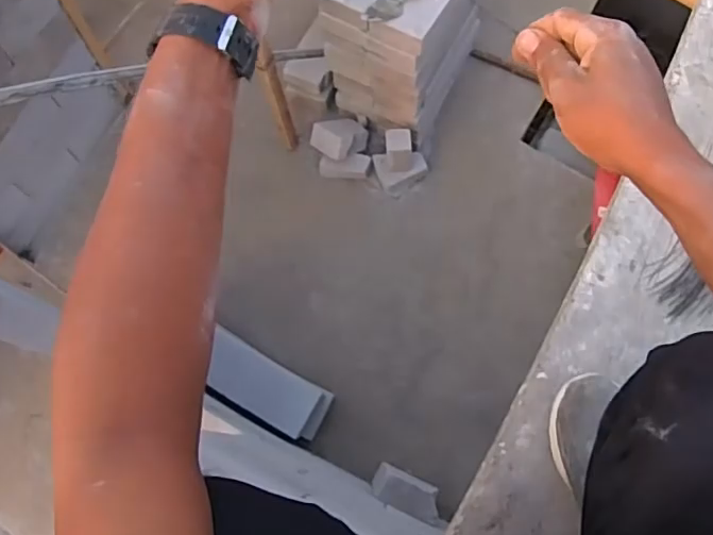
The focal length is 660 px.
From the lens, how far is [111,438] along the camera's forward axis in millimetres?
311

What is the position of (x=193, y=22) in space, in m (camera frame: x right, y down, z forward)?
(-0.099, -0.140, 0.355)

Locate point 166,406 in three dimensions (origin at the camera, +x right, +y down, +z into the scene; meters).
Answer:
(-0.101, 0.072, 0.328)

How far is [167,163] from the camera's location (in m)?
0.35

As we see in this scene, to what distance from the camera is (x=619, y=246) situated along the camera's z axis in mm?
759

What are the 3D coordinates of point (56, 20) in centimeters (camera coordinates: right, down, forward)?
(-110.1, -85.2, 204.5)

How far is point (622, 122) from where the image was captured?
35.6 centimetres

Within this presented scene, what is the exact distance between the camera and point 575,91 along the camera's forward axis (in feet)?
1.22

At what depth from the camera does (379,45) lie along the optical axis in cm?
206.0

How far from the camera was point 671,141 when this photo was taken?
348 mm

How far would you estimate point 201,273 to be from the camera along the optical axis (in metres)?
0.36

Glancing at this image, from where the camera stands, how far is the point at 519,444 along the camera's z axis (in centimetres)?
70.7
